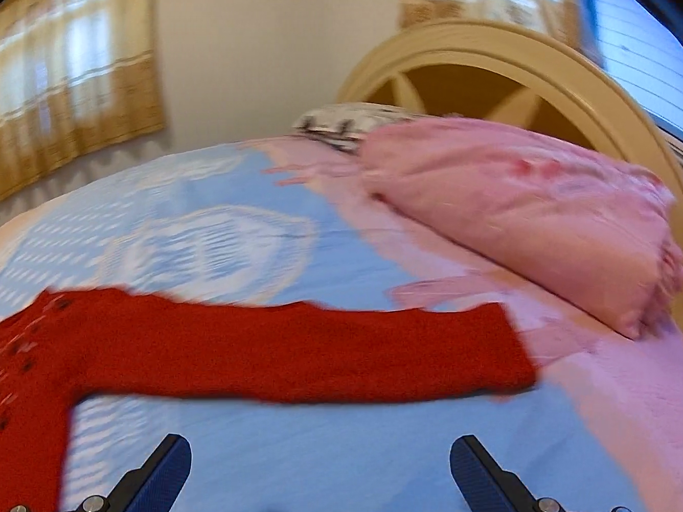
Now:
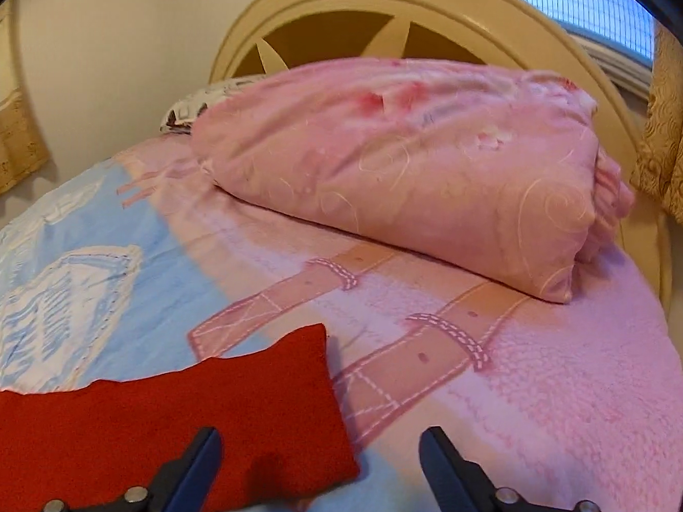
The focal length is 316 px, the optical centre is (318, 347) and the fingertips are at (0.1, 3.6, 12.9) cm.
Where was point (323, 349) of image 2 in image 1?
[507, 317]
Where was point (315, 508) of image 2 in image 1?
[510, 401]
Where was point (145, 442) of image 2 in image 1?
[364, 351]
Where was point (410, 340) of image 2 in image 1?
[548, 329]
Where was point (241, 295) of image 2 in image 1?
[424, 277]
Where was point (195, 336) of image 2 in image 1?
[391, 293]
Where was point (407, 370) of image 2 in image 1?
[550, 343]
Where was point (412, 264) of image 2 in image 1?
[537, 290]
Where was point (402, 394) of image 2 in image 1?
[550, 353]
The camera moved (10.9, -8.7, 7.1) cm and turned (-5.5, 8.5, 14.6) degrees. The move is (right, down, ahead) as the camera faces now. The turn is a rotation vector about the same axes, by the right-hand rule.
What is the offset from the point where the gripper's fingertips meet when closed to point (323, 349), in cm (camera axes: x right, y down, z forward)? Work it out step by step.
Same point in image 1: (507, 317)
Lens distortion: too large to triangulate
Depth ≈ 18.9 cm
Right of the camera = (x - centre x) * depth / focal length = (323 - 318) * 18.9 / 316 = 0.3 cm
Down from the camera = (y - centre y) * depth / focal length = (349 - 347) * 18.9 / 316 = 0.1 cm
Offset = (right, down, depth) - fingertips = (0.3, 0.1, 18.9) - (0.1, 3.6, 12.9) = (0.2, -3.5, 6.0) cm
Between the fingers? no
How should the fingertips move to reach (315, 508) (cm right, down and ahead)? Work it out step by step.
Same point in image 1: (510, 401)
Lens distortion: too large to triangulate
Depth ≈ 13.5 cm
Right of the camera ≈ -0.1 cm
Down from the camera ≈ 7.6 cm
Offset = (right, down, depth) - fingertips = (-0.1, 7.6, 13.5) - (0.1, 3.6, 12.9) = (-0.2, 4.0, 0.6) cm
Between the fingers? no
